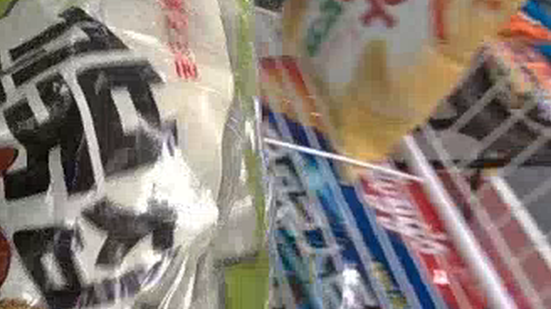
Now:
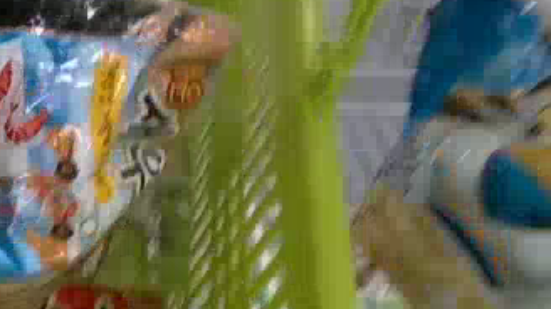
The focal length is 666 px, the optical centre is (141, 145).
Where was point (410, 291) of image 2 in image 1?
out of view
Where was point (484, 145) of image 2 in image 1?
hidden
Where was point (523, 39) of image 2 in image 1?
hidden
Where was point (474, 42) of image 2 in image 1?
hidden
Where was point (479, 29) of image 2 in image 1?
hidden
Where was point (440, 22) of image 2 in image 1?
hidden
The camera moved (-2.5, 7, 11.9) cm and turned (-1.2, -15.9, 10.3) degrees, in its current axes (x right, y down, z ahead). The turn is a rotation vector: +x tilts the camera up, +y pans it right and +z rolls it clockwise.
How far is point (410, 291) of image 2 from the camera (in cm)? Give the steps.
Match in image 1: out of view, so can't triangulate
Estimated depth ≈ 42.8 cm
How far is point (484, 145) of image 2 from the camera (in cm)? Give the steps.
Match in image 1: hidden, so can't triangulate
Estimated depth ≈ 38.1 cm
